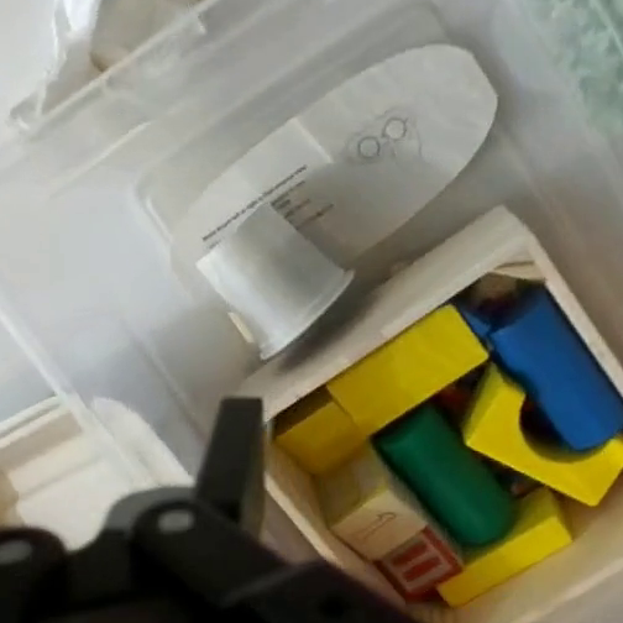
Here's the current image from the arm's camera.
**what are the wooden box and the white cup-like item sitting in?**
They look to be in a translucent plastic bin.

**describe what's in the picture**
A black gripper is over a clear plastic bin holding a wooden box of colored toy blocks, a white cup-like item and a white oval piece with printing on it.

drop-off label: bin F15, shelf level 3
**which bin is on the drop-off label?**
bin F15

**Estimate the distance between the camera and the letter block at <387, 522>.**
36.1 centimetres

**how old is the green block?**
can't tell from a photo

